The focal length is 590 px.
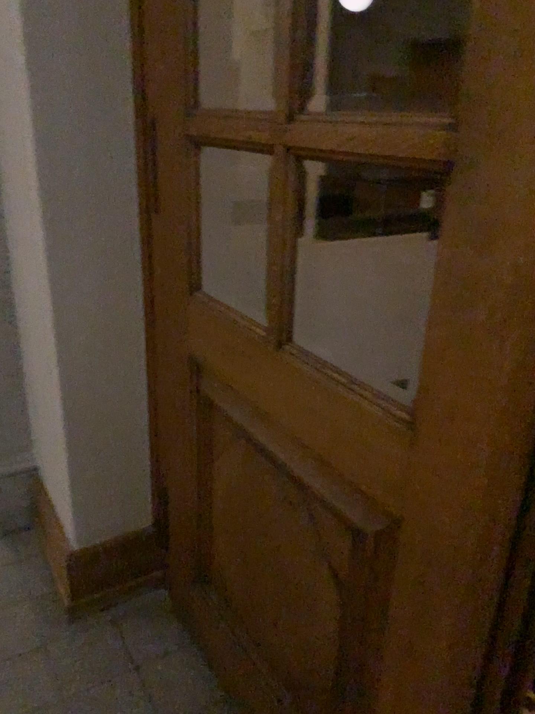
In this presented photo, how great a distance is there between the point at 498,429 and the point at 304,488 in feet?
1.57

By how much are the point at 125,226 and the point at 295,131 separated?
741mm

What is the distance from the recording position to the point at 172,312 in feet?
4.81

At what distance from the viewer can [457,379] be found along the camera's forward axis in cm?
70

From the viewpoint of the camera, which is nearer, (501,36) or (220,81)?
(501,36)

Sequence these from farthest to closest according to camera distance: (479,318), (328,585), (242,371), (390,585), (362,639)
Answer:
(242,371)
(328,585)
(362,639)
(390,585)
(479,318)

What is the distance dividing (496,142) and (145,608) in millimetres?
1707

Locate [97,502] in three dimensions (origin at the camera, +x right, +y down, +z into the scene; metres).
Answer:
(-0.50, 0.45, 1.75)

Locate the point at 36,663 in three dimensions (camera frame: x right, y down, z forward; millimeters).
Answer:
(-640, 874, 1637)

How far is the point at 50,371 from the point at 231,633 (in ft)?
2.83

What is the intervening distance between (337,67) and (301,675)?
85.1 inches

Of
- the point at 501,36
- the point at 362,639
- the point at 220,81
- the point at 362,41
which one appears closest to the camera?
the point at 501,36

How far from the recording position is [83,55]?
4.39 ft

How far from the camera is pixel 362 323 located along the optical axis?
2770 millimetres

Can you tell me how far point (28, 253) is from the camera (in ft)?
5.63

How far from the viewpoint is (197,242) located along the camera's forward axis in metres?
1.41

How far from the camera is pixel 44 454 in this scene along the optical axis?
1928mm

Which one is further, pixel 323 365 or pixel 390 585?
pixel 323 365

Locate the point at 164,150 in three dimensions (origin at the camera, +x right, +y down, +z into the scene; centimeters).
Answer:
(-23, -45, 133)

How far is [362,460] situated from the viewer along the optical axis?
0.89 meters

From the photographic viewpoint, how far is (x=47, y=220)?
4.65 feet

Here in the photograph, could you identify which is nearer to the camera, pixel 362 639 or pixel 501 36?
pixel 501 36

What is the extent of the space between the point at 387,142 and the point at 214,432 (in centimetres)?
82
